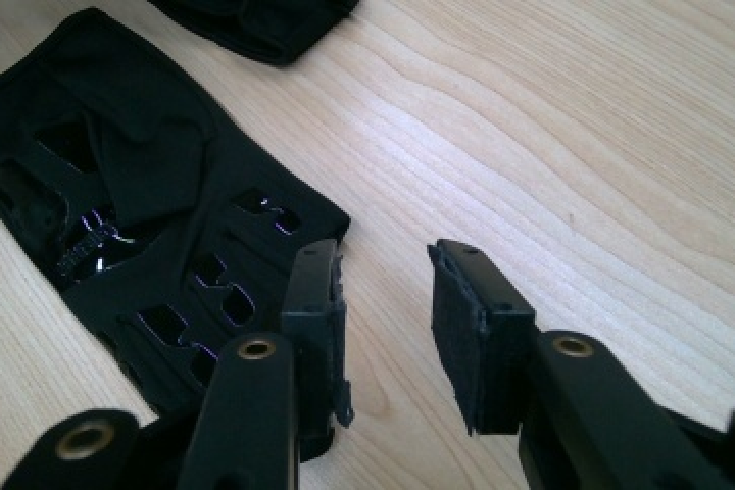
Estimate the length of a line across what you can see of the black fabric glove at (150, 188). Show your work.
Real size ≈ 9.8 cm
Endpoints: (46, 276), (231, 122)
Apparent size = sqrt((231 - 46)^2 + (276 - 122)^2) = 241 px
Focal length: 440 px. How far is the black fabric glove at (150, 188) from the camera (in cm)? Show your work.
Depth = focal length * real size / apparent size = 440 * 9.8 / 241 = 17.9 cm
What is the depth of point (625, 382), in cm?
6.2
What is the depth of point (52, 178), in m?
0.18
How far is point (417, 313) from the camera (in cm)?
16.5
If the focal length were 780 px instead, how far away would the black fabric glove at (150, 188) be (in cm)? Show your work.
Depth = focal length * real size / apparent size = 780 * 9.8 / 241 = 31.7 cm
